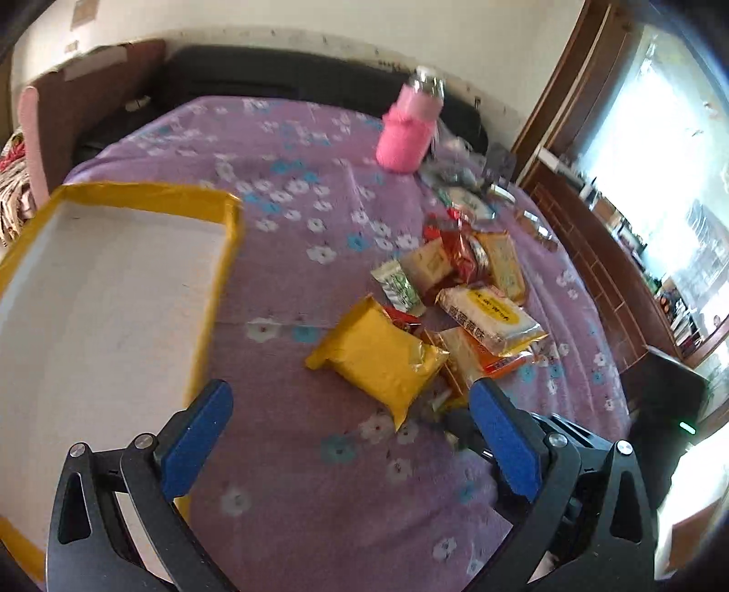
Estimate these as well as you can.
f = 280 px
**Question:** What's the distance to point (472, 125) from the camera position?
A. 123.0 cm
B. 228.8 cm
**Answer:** A.

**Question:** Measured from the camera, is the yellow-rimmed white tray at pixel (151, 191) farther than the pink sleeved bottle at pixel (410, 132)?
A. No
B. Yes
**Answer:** A.

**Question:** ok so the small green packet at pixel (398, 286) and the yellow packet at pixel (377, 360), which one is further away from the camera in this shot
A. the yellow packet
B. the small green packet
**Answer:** B.

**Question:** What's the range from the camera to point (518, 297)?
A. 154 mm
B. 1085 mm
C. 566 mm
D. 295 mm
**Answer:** D.

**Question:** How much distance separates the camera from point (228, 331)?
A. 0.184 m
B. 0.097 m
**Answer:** A.

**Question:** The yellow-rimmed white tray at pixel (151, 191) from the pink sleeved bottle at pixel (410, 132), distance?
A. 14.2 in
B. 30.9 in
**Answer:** A.

